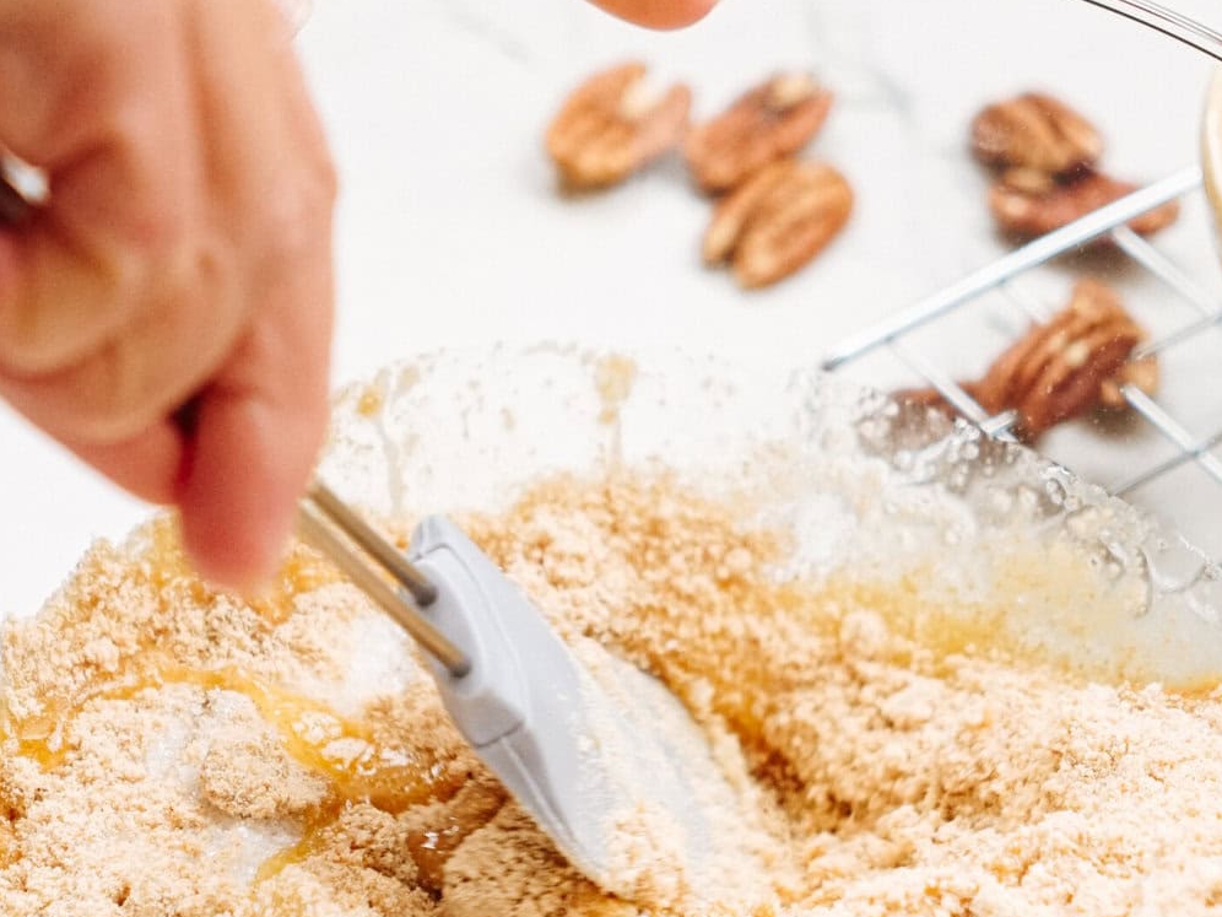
### Need depth of the gray silicone spatula head from the camera.
44.7 centimetres

### Need depth of the pecan half at column 1064, row 203 from the camera.
50.2 centimetres

### Need depth of point column 994, row 179 from the camera.
50.2 centimetres

